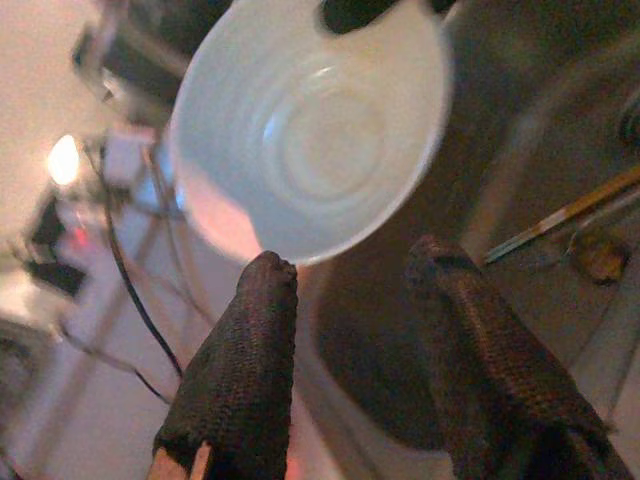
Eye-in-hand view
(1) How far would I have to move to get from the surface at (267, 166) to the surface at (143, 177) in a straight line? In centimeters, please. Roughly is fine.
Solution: 31 centimeters
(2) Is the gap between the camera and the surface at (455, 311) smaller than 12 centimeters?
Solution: yes
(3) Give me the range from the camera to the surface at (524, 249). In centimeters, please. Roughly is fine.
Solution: 46 centimeters
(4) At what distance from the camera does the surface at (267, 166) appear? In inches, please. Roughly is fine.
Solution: 10 inches
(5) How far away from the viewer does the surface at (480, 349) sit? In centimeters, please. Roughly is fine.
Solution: 7 centimeters
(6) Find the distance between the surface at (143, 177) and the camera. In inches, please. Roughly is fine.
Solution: 19 inches
